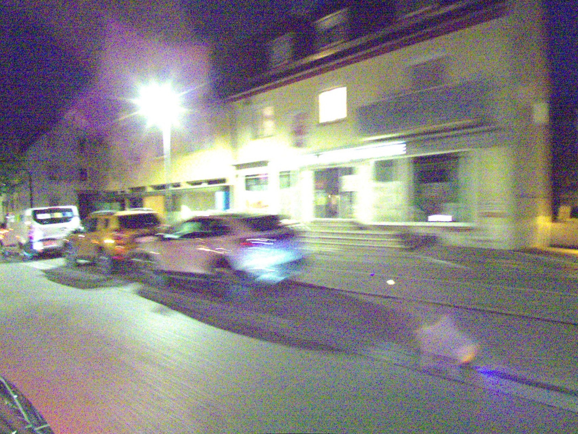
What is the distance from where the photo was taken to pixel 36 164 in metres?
34.0

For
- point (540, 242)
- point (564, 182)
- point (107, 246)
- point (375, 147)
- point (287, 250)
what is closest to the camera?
point (287, 250)

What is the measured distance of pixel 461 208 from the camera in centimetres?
1132

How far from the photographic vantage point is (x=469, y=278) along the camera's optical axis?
6.67 meters

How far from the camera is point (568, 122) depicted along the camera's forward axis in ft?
64.2

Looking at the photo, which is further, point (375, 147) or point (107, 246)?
point (375, 147)

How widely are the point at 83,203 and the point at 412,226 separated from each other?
35.4 metres

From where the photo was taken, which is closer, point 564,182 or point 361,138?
point 361,138

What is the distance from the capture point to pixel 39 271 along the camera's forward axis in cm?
1058

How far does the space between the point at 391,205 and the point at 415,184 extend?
107cm

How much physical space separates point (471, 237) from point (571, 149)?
44.5 feet

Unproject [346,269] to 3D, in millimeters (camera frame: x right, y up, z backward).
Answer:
(1318, -1169, -8147)

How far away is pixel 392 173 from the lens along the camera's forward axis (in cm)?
1297

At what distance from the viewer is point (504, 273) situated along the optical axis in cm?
699

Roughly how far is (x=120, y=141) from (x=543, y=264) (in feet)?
89.9

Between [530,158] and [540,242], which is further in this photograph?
[540,242]

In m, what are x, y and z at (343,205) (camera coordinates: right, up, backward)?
(2.12, 0.42, -13.98)

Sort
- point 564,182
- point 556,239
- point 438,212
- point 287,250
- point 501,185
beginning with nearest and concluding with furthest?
point 287,250 → point 501,185 → point 438,212 → point 556,239 → point 564,182

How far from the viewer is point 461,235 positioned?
11.2m

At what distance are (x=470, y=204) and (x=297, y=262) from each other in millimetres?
7549

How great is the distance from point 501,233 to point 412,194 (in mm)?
3000

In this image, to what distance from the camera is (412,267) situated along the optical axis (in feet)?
26.4

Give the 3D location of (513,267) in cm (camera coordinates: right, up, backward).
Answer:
(482, -105, -762)
